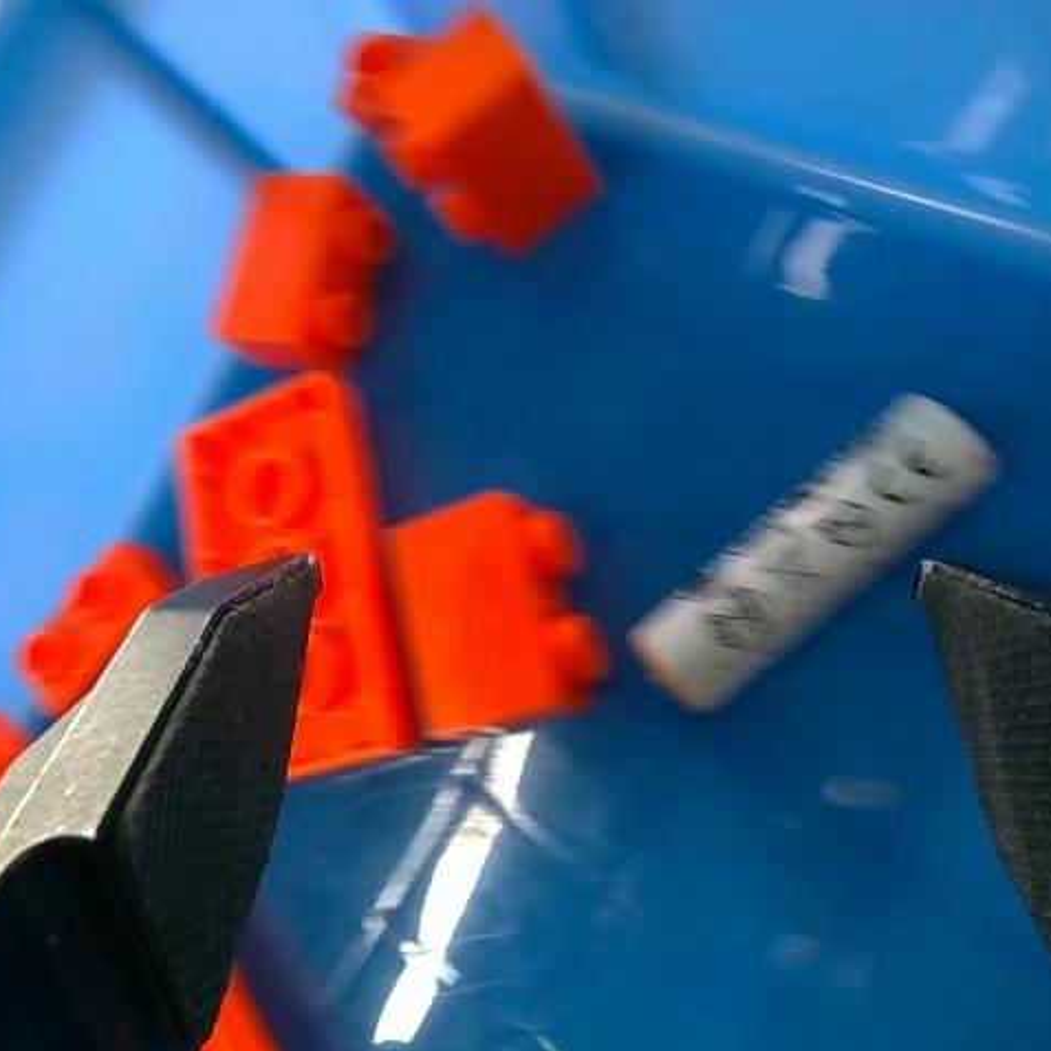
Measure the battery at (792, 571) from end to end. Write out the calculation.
Actual size ≈ 5.0 cm
Opposite edges: (659, 686), (966, 422)
Apparent size = √((966 - 659)² + (686 - 422)²) = 405 px
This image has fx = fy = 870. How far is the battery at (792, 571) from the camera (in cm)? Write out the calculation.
Depth = focal length × actual size / apparent size = 870 × 5.0 / 405 = 10.7 cm
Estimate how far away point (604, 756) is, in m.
0.119
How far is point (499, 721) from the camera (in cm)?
11.2
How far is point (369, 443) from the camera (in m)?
0.145
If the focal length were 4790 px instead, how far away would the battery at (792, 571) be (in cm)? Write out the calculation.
Depth = focal length × actual size / apparent size = 4790 × 5.0 / 405 = 59.1 cm
